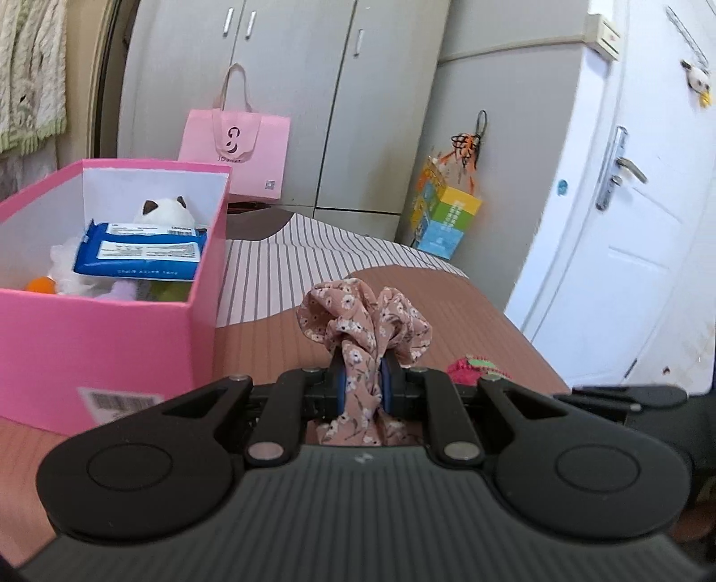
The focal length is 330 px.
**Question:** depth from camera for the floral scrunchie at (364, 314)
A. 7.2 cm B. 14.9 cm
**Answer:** B. 14.9 cm

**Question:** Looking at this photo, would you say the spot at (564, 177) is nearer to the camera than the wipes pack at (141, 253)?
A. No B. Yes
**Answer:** A. No

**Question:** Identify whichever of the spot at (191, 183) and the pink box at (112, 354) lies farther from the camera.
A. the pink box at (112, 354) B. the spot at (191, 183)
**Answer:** B. the spot at (191, 183)

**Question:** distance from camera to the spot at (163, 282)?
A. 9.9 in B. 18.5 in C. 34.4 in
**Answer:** A. 9.9 in

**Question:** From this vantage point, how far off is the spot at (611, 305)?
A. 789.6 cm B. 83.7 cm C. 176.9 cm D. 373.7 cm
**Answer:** B. 83.7 cm

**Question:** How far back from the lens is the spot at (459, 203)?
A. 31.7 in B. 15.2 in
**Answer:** A. 31.7 in

